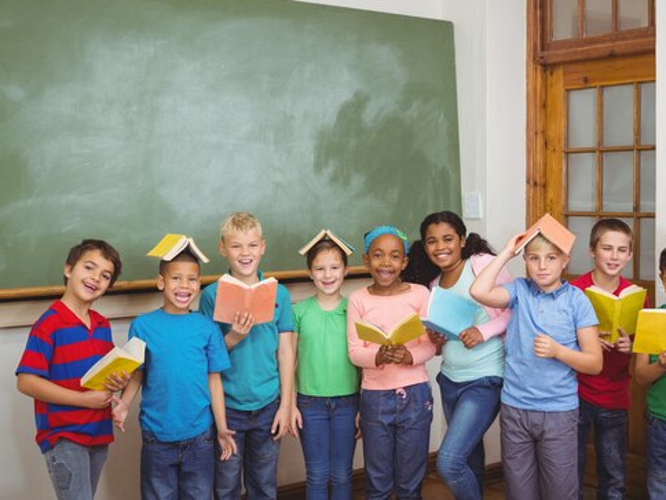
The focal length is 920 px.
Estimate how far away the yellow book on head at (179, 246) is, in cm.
282.4
